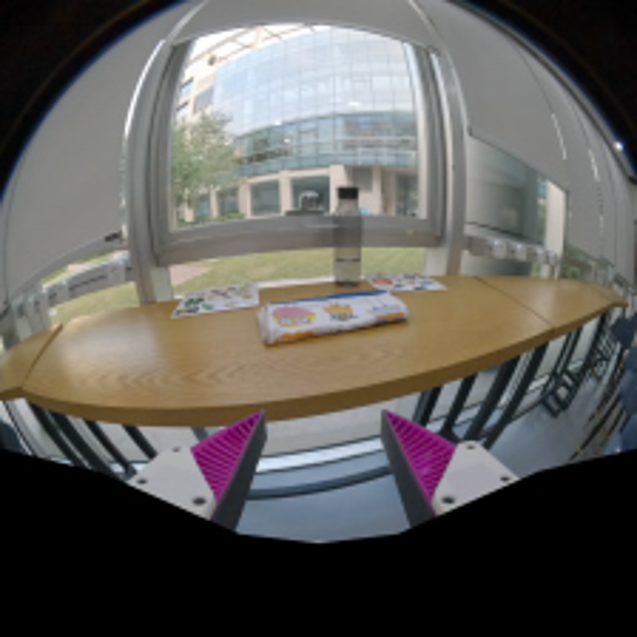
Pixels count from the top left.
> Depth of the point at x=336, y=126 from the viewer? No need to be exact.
Roughly 59 centimetres.
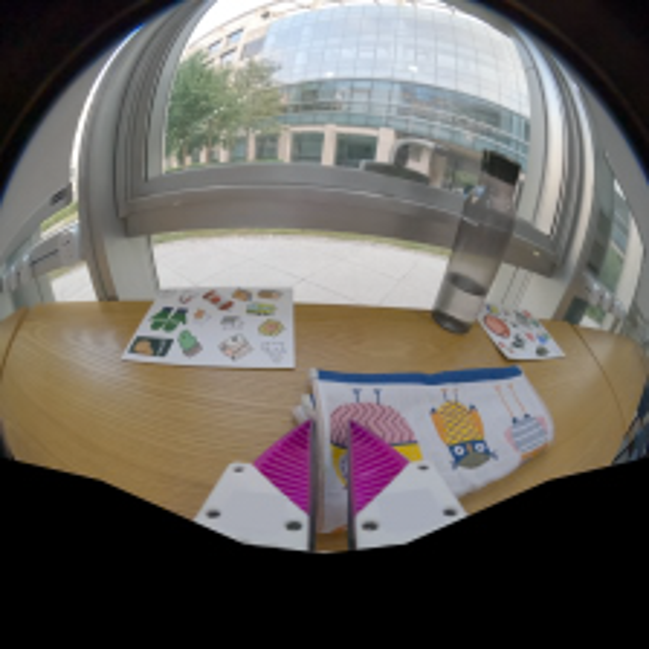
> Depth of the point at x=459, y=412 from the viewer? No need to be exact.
Roughly 21 centimetres.
